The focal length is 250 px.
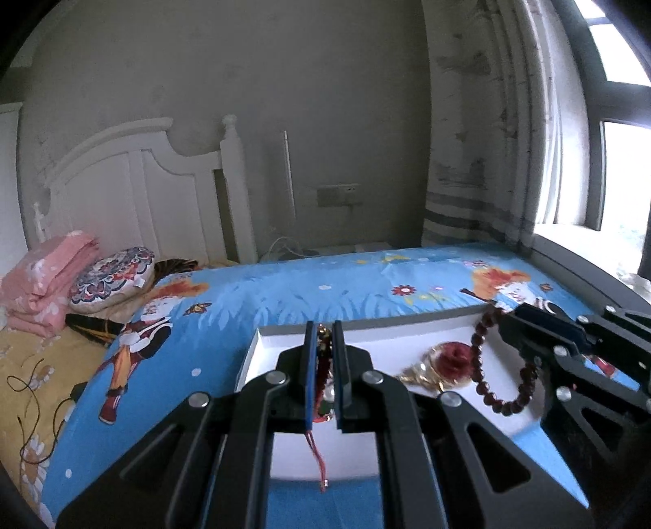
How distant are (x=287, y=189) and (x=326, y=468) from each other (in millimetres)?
889

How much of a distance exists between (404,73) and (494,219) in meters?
0.666

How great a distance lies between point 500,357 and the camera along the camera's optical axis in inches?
8.75

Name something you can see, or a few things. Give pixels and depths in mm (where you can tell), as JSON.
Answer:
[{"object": "bed", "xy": [309, 293], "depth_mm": 400}, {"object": "round patterned cushion", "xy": [112, 279], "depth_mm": 549}, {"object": "red cord bracelet", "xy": [322, 358]}, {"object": "white headboard", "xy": [134, 191], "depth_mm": 808}, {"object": "thin black cable", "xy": [33, 391]}, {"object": "white tray", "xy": [285, 456], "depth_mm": 160}]

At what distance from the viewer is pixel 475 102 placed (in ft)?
1.689

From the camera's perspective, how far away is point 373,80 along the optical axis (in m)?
0.749

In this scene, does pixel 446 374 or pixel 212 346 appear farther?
pixel 212 346

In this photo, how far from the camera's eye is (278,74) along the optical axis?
28.24 inches

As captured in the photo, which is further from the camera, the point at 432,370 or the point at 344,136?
the point at 344,136

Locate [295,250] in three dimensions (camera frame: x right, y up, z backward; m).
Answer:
(-0.105, 0.061, -0.902)

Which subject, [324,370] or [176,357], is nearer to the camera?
[324,370]

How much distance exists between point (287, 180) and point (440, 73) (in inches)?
25.97

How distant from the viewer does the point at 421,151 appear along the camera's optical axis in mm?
870

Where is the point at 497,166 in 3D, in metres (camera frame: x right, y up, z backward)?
(0.471, 0.275, -0.524)

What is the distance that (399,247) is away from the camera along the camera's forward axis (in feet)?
3.390

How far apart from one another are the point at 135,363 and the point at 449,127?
90.5 cm

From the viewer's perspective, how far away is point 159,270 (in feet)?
2.538

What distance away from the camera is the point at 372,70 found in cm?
72.9
